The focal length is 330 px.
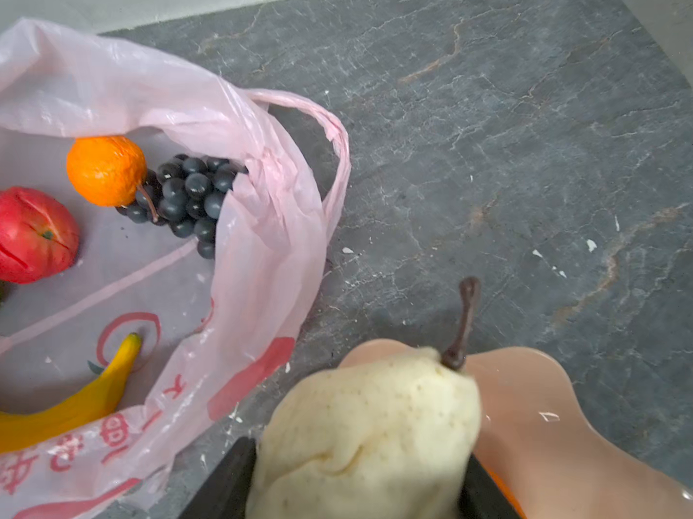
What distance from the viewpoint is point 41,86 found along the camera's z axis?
0.645 feet

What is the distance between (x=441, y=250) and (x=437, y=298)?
0.04m

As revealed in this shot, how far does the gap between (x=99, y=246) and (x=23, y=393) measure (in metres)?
0.12

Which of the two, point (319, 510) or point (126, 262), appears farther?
point (126, 262)

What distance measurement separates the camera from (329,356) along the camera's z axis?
253mm

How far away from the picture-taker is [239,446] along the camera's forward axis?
8.9 centimetres

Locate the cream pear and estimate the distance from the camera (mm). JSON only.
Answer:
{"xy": [375, 413], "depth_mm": 79}

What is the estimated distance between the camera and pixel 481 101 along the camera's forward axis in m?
0.34

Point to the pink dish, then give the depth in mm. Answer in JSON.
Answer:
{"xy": [615, 454], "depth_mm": 173}

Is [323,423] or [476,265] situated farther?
[476,265]

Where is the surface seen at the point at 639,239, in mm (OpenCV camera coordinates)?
(251, -16, 278)

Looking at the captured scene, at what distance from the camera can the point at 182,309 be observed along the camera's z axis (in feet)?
0.90

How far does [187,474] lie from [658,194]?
444 millimetres

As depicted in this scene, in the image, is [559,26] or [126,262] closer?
[126,262]

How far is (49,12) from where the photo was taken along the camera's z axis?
408 millimetres

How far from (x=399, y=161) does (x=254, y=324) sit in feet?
0.69

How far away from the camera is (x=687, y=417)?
22.5 centimetres

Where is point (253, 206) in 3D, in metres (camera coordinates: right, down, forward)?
(-0.061, -0.032, 0.215)

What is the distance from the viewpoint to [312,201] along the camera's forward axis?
0.731ft
